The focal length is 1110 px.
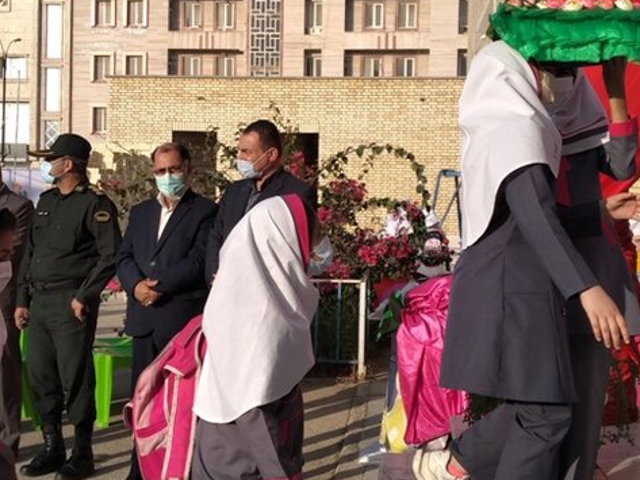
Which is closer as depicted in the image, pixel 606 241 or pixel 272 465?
pixel 272 465

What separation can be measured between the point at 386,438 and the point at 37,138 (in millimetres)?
59148

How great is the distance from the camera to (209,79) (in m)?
34.2

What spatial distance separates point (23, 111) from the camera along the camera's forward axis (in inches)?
2459

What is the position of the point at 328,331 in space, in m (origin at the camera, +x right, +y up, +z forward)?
(0.08, -0.88, 10.74)

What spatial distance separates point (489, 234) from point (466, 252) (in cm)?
12

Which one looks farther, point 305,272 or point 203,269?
point 203,269

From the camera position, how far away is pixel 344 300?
10704mm

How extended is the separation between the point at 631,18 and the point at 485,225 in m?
0.93

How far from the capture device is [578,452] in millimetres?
4365

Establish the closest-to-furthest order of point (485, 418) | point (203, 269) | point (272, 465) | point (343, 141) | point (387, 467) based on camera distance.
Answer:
point (272, 465)
point (485, 418)
point (387, 467)
point (203, 269)
point (343, 141)

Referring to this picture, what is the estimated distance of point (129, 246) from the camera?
6947 millimetres

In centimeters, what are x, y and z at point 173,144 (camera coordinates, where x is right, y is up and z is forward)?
(-93, 62, 712)

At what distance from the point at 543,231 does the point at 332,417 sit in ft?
18.1

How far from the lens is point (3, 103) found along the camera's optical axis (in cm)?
5560

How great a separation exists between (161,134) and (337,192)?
77.8ft

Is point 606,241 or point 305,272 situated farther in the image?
point 606,241

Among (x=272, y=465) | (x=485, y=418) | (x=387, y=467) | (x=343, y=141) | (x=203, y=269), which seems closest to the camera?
(x=272, y=465)

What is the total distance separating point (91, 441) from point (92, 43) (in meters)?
54.4

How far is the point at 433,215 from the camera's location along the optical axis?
11580 mm

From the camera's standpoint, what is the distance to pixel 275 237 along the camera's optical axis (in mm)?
3500

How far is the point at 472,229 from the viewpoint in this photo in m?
3.84

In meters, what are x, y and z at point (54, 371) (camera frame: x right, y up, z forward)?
(-1.69, -0.84, 7.15)
